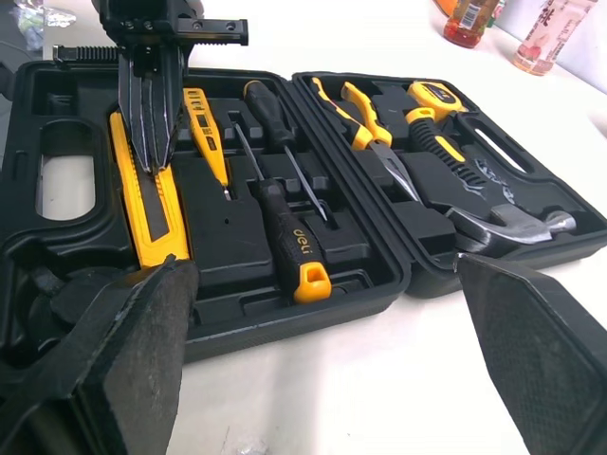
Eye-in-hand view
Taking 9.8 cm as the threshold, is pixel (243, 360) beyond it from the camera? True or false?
true

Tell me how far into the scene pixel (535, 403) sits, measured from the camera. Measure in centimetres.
6.8 cm

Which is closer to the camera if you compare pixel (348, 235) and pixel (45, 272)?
pixel (45, 272)

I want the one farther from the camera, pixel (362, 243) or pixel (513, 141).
pixel (513, 141)

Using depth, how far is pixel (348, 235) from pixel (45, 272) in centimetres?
15.0 cm

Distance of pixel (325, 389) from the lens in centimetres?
16.5 cm

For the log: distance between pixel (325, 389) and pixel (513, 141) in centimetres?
28.4 cm

